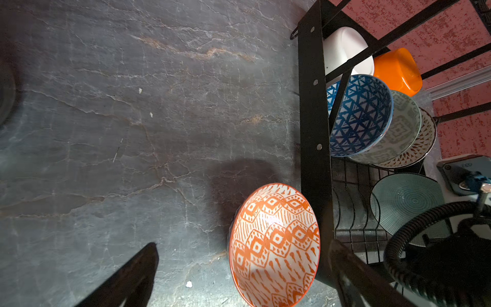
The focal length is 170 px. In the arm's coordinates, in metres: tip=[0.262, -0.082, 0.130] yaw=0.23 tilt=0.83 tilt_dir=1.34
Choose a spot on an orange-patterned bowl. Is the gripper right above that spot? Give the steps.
Orange-patterned bowl: at (274, 244)
Going straight down, the gripper lands at: (195, 225)
Offset right in the image ≈ 0.100 m
Offset up in the image ≈ -0.026 m
Image right, in the arm's axes = (cos(yaw), sin(yaw)) = (cos(0.23), sin(0.23)) = (0.974, 0.228)
Image up, in the arm's axes = (-sin(yaw), cos(yaw)) = (-0.228, 0.974)
Move = offset right * image right + offset up * image up = 0.100 * (0.974, 0.228) + (-0.026) * (-0.228, 0.974) = (0.103, -0.003) m
Target = tip + move = (0.262, -0.082) + (0.103, -0.003) = (0.365, -0.085) m
Distance to move = sqrt(0.103^2 + (-0.003)^2) = 0.103 m
Lined up (within 0.02 m)? 0.103 >= 0.02, so no
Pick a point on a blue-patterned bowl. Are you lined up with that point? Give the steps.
Blue-patterned bowl: at (358, 117)
Going straight down, the gripper lands at: (195, 225)
Offset right in the image ≈ 0.241 m
Offset up in the image ≈ 0.149 m
Image right, in the arm's axes = (cos(yaw), sin(yaw)) = (cos(0.23), sin(0.23)) = (0.974, 0.228)
Image up, in the arm's axes = (-sin(yaw), cos(yaw)) = (-0.228, 0.974)
Move = offset right * image right + offset up * image up = 0.241 * (0.974, 0.228) + 0.149 * (-0.228, 0.974) = (0.201, 0.200) m
Target = tip + move = (0.262, -0.082) + (0.201, 0.200) = (0.463, 0.118) m
Distance to move = sqrt(0.201^2 + 0.200^2) = 0.284 m
Lined up (within 0.02 m)? 0.284 >= 0.02, so no
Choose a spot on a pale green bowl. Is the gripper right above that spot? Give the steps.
Pale green bowl: at (403, 202)
Going straight down, the gripper lands at: (195, 225)
Offset right in the image ≈ 0.358 m
Offset up in the image ≈ 0.021 m
Image right, in the arm's axes = (cos(yaw), sin(yaw)) = (cos(0.23), sin(0.23)) = (0.974, 0.228)
Image up, in the arm's axes = (-sin(yaw), cos(yaw)) = (-0.228, 0.974)
Move = offset right * image right + offset up * image up = 0.358 * (0.974, 0.228) + 0.021 * (-0.228, 0.974) = (0.344, 0.102) m
Target = tip + move = (0.262, -0.082) + (0.344, 0.102) = (0.606, 0.020) m
Distance to move = sqrt(0.344^2 + 0.102^2) = 0.359 m
Lined up (within 0.02 m)? 0.359 >= 0.02, so no
